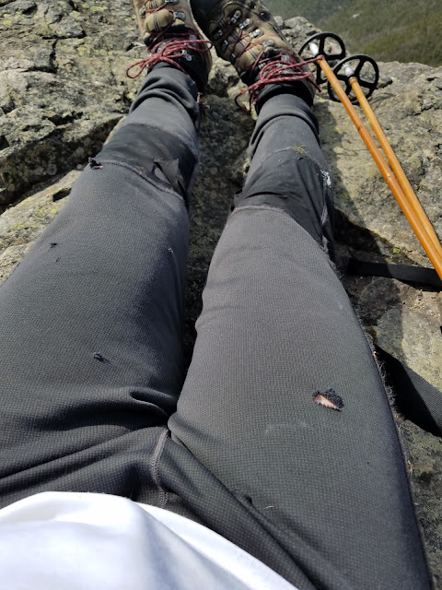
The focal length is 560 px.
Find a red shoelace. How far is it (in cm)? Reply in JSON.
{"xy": [276, 75], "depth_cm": 95.9}
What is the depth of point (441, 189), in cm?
85.9
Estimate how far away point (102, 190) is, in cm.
63.7
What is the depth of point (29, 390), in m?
0.47
